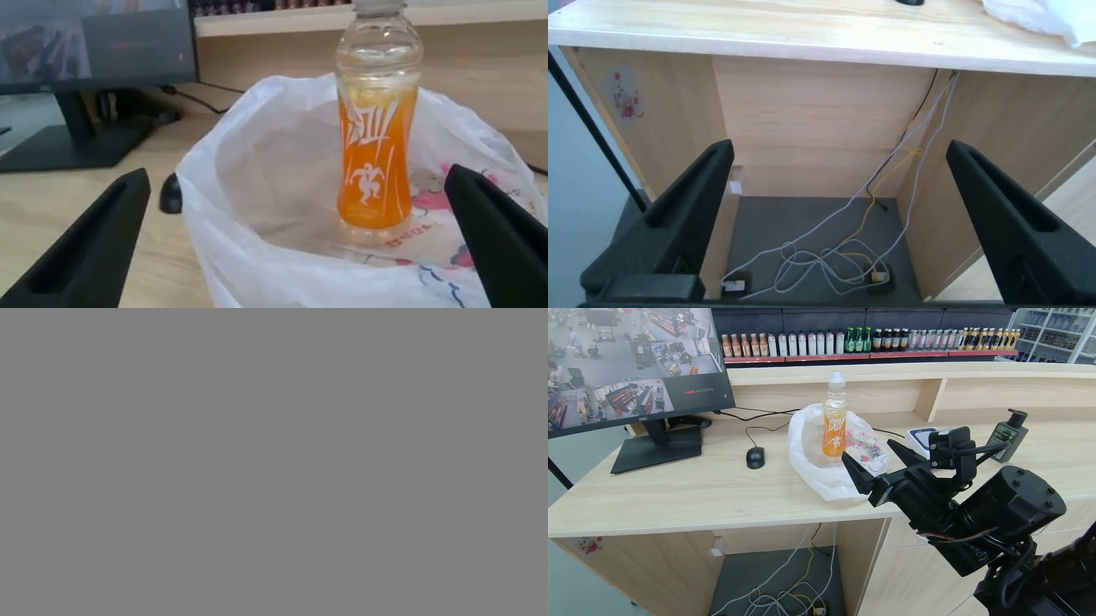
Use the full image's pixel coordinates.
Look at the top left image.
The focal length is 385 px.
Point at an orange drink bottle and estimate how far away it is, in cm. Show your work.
Pixel: (377, 123)
Edges: (340, 116), (413, 116)
Size in pixels = 413 − 340 = 73 px
True size ≈ 5.8 cm
Depth = focal length × true size ÷ size in pixels = 385 × 5.8 ÷ 73 = 30.6 cm
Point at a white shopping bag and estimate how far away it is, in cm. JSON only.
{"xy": [297, 301], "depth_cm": 24.8}
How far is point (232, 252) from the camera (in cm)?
25.8
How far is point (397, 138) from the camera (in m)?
0.307
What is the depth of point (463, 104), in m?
0.553
